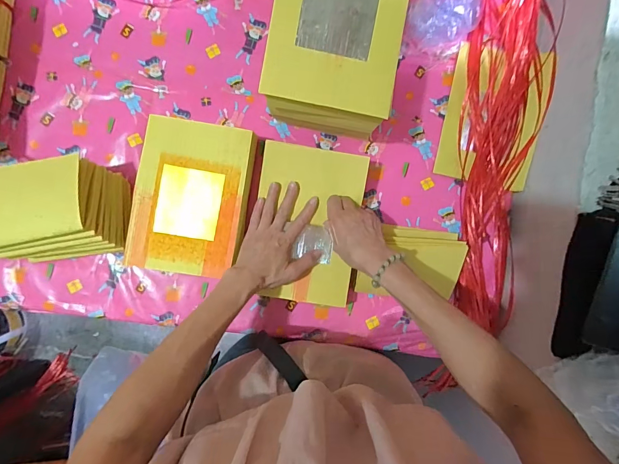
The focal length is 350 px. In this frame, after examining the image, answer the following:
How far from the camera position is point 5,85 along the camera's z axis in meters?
0.551

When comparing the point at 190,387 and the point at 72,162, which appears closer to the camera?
the point at 190,387

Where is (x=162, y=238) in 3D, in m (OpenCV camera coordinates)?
(-0.222, 0.010, 0.523)

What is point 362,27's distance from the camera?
41.7 cm

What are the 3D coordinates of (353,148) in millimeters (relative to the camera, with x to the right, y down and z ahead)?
(76, -145, 595)

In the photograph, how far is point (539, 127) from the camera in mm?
574

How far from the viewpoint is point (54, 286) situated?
22.33 inches

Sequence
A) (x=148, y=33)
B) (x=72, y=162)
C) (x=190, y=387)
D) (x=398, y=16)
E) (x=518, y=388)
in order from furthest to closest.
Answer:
(x=148, y=33), (x=72, y=162), (x=398, y=16), (x=190, y=387), (x=518, y=388)

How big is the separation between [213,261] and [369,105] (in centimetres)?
31.3

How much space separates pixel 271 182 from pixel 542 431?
0.427m

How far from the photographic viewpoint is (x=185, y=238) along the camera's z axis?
0.523 m

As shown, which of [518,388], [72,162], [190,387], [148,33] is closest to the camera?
[518,388]

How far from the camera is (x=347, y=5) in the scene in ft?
1.361

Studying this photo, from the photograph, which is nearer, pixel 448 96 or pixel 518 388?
pixel 518 388

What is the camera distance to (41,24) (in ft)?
1.822

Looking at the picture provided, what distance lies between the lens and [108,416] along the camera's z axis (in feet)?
0.998

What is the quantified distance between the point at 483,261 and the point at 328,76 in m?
0.409

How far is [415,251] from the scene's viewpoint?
1.727 feet

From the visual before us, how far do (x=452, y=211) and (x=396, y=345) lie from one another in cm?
25.1

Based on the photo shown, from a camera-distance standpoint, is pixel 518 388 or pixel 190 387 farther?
pixel 190 387

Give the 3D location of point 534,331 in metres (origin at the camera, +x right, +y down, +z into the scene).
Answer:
(0.334, 0.148, 0.513)

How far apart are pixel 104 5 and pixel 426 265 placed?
66.8 cm

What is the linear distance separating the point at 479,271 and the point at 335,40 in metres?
0.428
